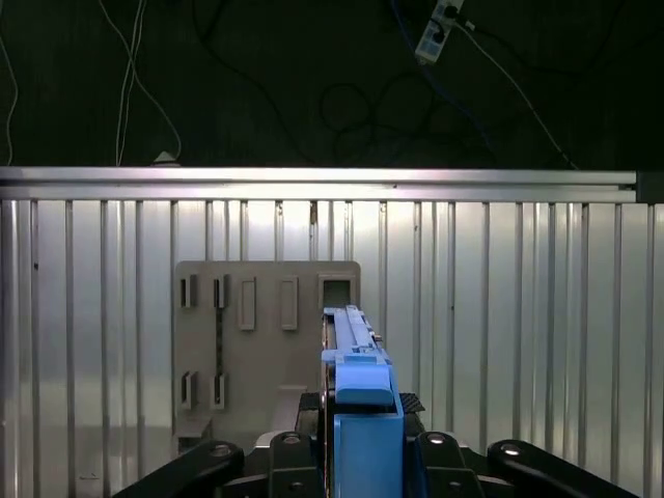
the grey holder @ <265, 342> depth value: 46.6 cm
range to the spot at pixel <473, 247>: 48.1 cm
the spot at pixel <123, 79> z-depth: 130.4 cm
Euclidean distance the grey holder @ <265, 342> to the spot at pixel <300, 55>: 111.4 cm
depth reading for the spot at pixel <367, 464>: 12.1 cm
